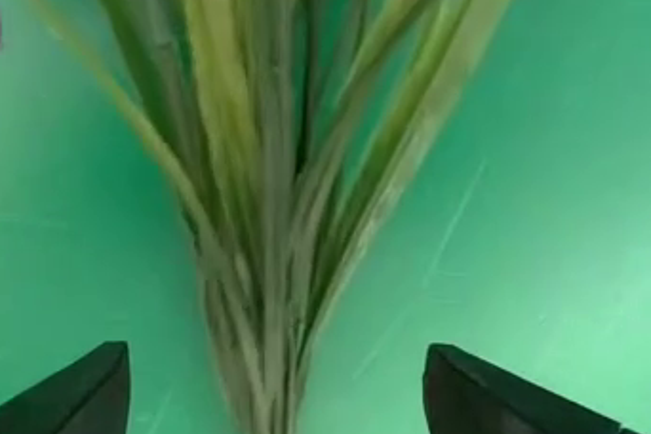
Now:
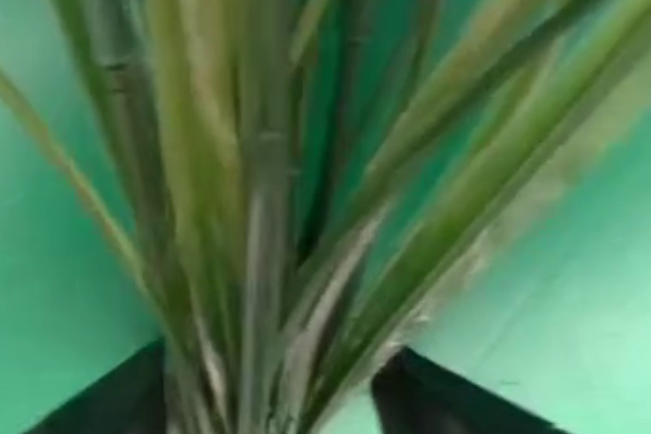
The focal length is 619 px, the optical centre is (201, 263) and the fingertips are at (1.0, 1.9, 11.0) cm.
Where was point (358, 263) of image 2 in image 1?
[337, 172]
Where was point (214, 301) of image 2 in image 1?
[239, 212]
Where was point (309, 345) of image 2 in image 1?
[309, 243]
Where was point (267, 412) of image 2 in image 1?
[284, 295]
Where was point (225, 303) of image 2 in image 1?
[247, 213]
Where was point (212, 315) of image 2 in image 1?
[238, 222]
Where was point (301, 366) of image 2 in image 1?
[305, 261]
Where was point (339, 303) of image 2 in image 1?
[327, 205]
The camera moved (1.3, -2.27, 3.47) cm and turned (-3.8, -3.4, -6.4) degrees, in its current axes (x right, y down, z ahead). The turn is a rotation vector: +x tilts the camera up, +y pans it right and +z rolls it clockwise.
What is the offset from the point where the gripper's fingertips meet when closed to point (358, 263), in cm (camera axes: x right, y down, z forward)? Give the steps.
Same point in image 1: (337, 172)
Lens distortion: small
With the camera's turn undone = (337, 172) rotated by (3.8, 3.4, 6.4) degrees = (390, 146)
Parallax in y = 146 - 263 = -117 px
Pixels from centre = 146 - 263 = -117 px
Depth = (focal length * move down - pixels from centre * move ahead) / parallax = (619 * (-2.27) - (-117) * 3.47) / (-117) = (-1405.13 - (-405.99)) / (-117) = -999.14 / (-117) = 8.5 cm
Right of the camera = (x - centre x) * depth / focal length = (358 - 201) * 8.5 / 619 = 2.2 cm
Down from the camera = (y - centre y) * depth / focal length = (263 - 263) * 8.5 / 619 = 0.0 cm
Offset = (right, down, depth) - fingertips = (2.2, 0.0, 8.5) - (1.0, 1.9, 11.0) = (1.2, -1.9, -2.5) cm
Between the fingers? no
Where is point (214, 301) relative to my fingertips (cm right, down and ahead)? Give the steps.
Same point in image 1: (239, 212)
Lens distortion: small
With the camera's turn undone = (239, 212) rotated by (3.8, 3.4, 6.4) degrees = (284, 177)
Parallax in y = 177 - 301 = -124 px
Pixels from centre = 177 - 263 = -86 px
Depth = (focal length * move down - pixels from centre * move ahead) / parallax = (619 * (-2.27) - (-86) * 3.47) / (-124) = (-1405.13 - (-298.42)) / (-124) = -1106.71 / (-124) = 8.9 cm
Right of the camera = (x - centre x) * depth / focal length = (214 - 201) * 8.9 / 619 = 0.2 cm
Down from the camera = (y - centre y) * depth / focal length = (301 - 263) * 8.9 / 619 = 0.5 cm
Offset = (right, down, depth) - fingertips = (0.2, 0.5, 8.9) - (1.0, 1.9, 11.0) = (-0.8, -1.4, -2.1) cm
Between the fingers? no
